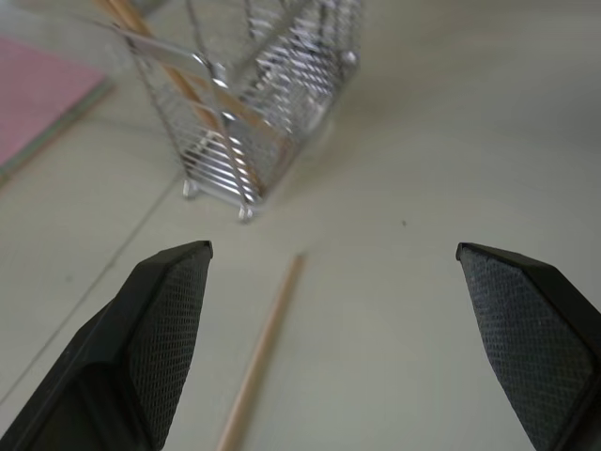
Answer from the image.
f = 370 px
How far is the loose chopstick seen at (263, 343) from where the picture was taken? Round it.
~0.25 m.
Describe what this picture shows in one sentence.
A slightly blurry view between two dark gripper fingers shows a thin wooden stick lying on a pale surface, near a metal wire basket holding more sticks and a pink flat item at the left edge.
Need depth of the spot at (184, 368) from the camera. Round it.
~0.08 m.
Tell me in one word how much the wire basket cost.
Unknown
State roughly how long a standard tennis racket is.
A standard adult tennis racket is about 27 inches (69 cm) long.
